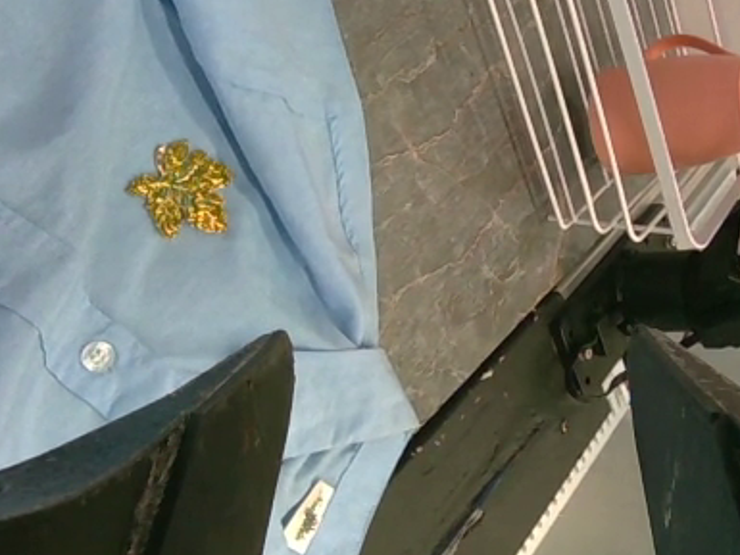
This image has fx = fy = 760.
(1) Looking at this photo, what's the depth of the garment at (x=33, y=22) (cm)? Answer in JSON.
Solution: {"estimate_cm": 28.7}
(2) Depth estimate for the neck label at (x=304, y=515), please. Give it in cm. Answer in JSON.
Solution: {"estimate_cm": 36.2}
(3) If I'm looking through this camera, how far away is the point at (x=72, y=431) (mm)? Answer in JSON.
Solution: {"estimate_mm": 289}
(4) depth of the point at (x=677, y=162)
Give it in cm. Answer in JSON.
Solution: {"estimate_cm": 50.2}
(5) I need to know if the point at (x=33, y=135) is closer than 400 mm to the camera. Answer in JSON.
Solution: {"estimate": true}
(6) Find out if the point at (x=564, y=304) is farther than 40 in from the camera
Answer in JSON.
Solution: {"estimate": false}
